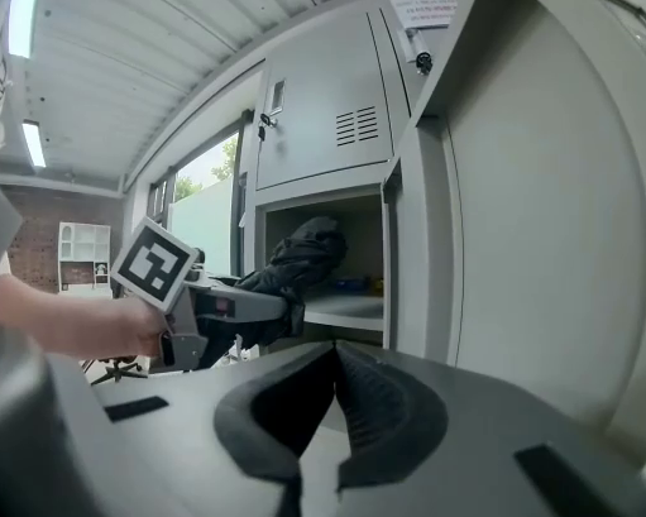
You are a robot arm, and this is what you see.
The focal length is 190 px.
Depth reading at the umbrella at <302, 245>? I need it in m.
0.236 meters.

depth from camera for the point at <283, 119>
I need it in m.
0.324 meters.

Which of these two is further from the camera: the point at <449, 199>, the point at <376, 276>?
The point at <376, 276>.

